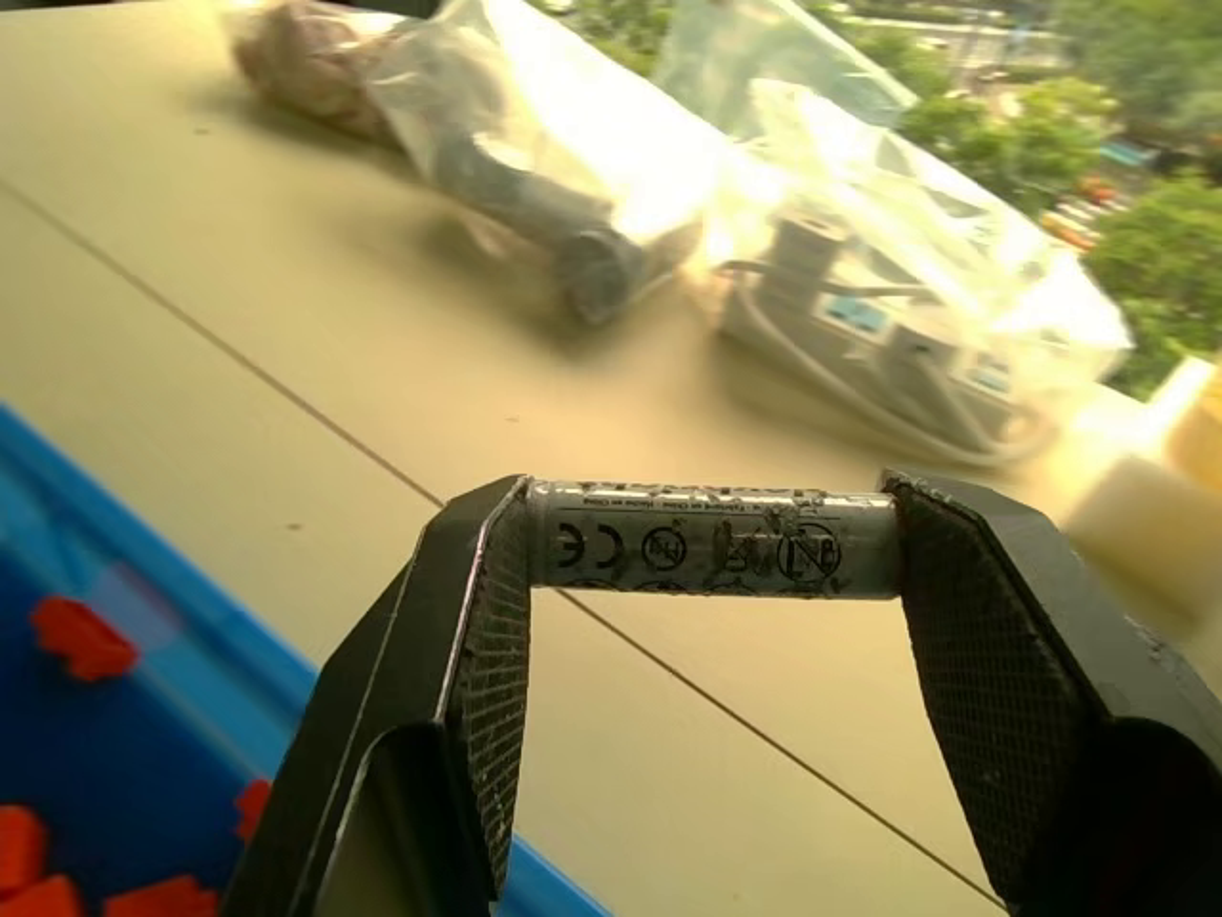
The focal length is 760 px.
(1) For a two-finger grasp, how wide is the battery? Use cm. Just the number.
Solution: 1.3
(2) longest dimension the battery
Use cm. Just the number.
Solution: 4.5
